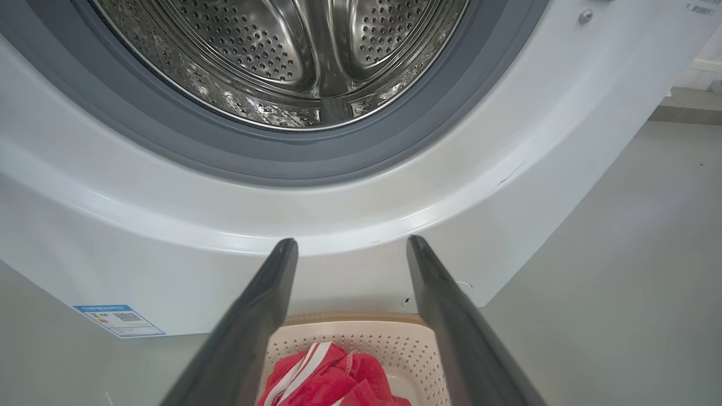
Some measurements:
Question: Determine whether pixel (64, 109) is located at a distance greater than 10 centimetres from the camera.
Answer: Yes.

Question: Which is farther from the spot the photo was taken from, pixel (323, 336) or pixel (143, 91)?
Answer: Pixel (323, 336).

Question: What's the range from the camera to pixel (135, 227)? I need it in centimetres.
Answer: 25.2 centimetres.

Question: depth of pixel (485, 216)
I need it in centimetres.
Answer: 28.6 centimetres.

